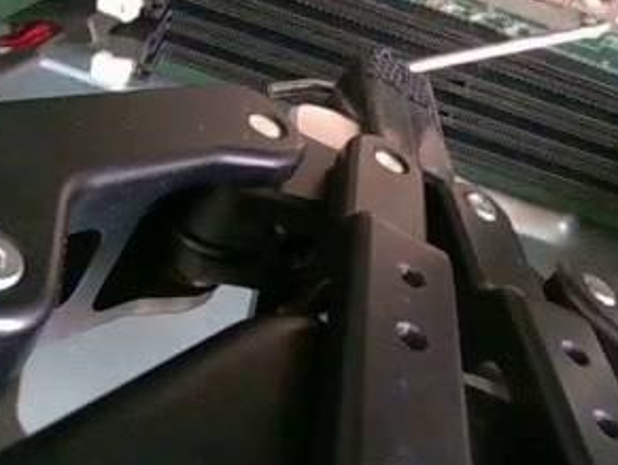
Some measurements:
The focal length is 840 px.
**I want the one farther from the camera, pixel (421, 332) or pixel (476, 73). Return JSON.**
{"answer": "pixel (476, 73)"}

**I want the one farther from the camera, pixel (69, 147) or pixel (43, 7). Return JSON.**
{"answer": "pixel (43, 7)"}

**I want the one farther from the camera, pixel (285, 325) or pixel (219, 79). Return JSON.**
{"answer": "pixel (219, 79)"}

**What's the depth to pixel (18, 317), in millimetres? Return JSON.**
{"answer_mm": 71}

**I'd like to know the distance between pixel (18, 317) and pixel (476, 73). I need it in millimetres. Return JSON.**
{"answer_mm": 142}

